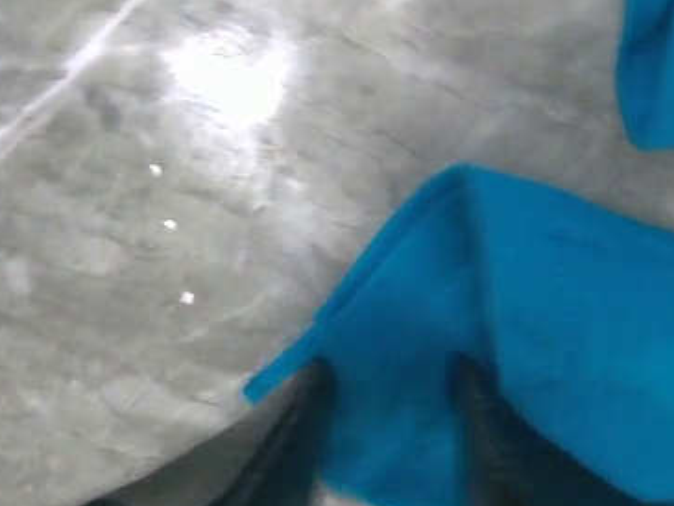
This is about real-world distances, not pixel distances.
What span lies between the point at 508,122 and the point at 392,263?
0.033 meters

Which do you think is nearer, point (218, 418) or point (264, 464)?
point (264, 464)

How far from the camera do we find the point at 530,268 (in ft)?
0.416

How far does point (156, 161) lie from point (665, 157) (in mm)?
93

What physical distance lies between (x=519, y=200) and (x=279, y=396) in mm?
53

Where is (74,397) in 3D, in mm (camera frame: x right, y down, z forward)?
(-57, 32, 162)

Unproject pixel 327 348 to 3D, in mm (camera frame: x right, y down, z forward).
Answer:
(-2, 19, 146)

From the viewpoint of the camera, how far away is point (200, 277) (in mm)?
148

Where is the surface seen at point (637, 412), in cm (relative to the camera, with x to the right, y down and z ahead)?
(5.7, 3.0, 13.2)

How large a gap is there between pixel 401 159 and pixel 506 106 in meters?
0.021

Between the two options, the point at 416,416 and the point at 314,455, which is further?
the point at 416,416

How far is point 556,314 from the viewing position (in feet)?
0.421

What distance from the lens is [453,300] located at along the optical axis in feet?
0.450

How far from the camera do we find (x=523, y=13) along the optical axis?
0.121 m

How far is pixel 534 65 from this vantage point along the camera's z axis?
124mm

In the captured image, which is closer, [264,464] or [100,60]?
[264,464]

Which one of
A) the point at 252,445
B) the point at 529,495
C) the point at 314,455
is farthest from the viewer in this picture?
the point at 314,455

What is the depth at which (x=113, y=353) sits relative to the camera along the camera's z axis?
15.7cm

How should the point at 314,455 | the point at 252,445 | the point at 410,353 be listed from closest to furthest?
1. the point at 252,445
2. the point at 314,455
3. the point at 410,353

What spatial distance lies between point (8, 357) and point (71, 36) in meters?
0.070

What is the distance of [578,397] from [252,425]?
0.064m

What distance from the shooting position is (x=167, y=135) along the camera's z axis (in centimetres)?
13.8

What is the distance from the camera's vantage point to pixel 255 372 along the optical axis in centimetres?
15.4
